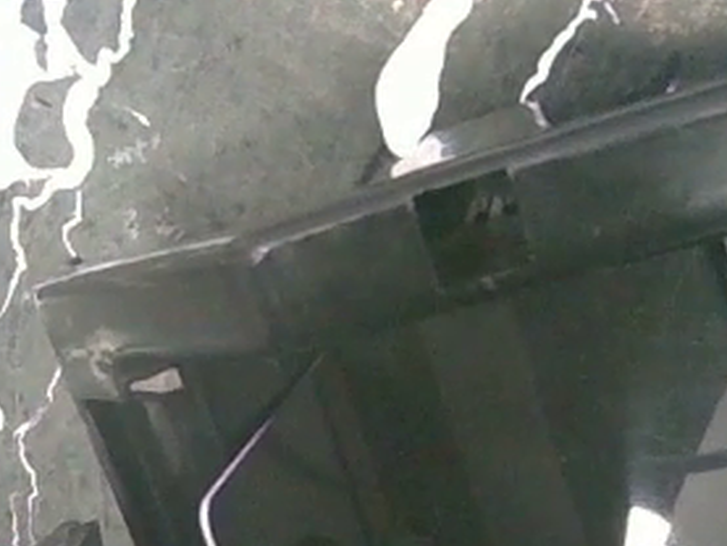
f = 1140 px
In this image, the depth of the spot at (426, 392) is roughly 0.153 meters.
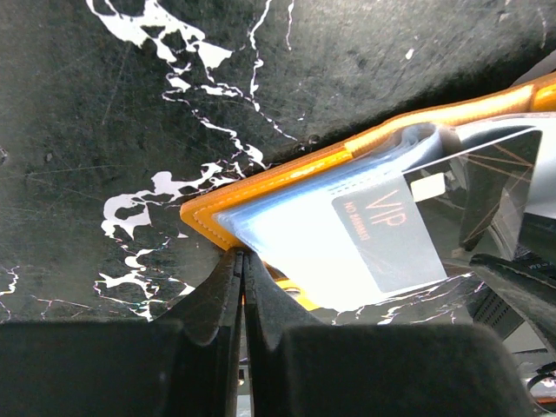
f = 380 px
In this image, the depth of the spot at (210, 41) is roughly 0.077 meters.
